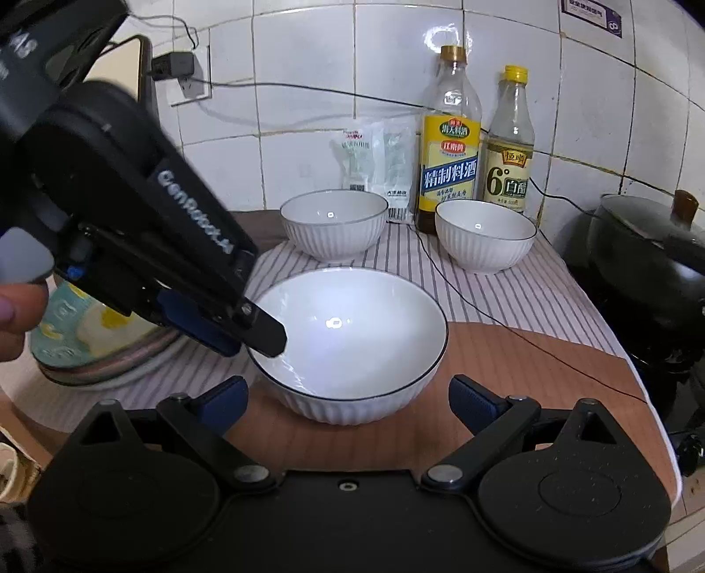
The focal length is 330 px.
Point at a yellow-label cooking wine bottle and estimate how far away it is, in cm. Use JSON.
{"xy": [451, 128], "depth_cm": 34.4}
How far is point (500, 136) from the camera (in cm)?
35.0
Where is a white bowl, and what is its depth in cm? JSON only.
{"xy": [334, 225], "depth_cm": 30.4}
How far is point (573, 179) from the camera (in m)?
0.402
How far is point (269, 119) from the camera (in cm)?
43.0
